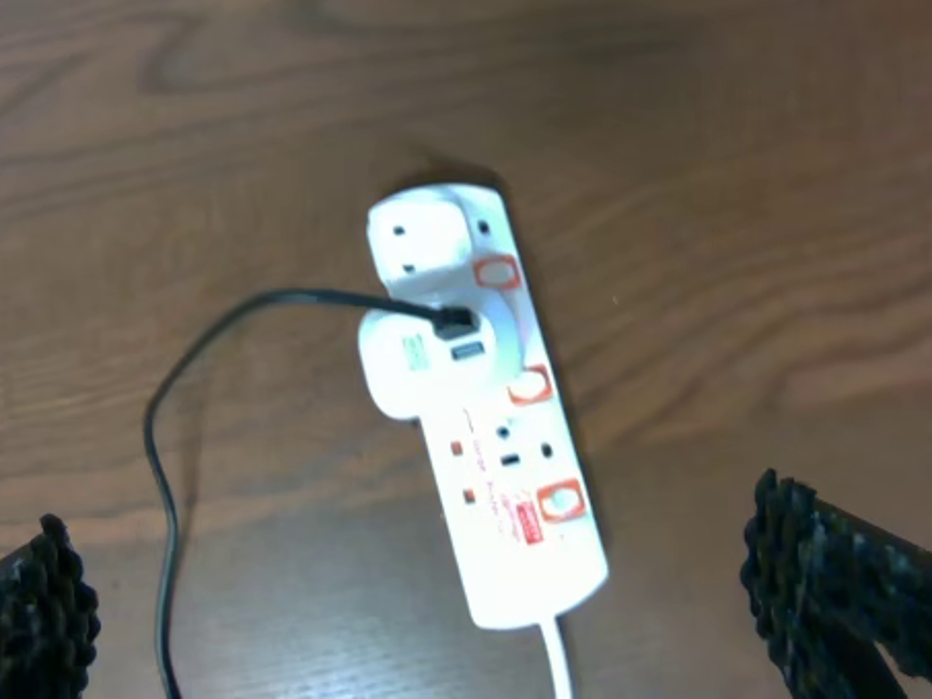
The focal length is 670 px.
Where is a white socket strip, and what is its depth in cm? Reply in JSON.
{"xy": [470, 383], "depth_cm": 28.2}
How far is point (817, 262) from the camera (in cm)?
32.5
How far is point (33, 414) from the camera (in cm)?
37.0
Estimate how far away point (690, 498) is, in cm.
31.9
